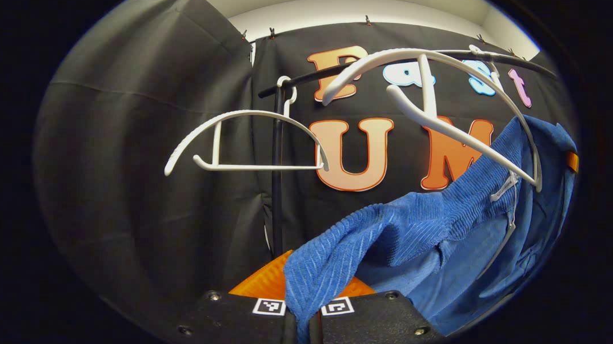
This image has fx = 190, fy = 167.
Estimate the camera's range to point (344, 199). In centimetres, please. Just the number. 70.8
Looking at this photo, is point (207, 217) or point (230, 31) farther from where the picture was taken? point (230, 31)
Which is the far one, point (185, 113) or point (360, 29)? point (360, 29)
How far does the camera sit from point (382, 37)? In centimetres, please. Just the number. 59.9
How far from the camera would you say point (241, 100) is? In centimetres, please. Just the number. 80.2
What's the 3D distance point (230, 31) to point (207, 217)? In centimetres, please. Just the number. 103.9
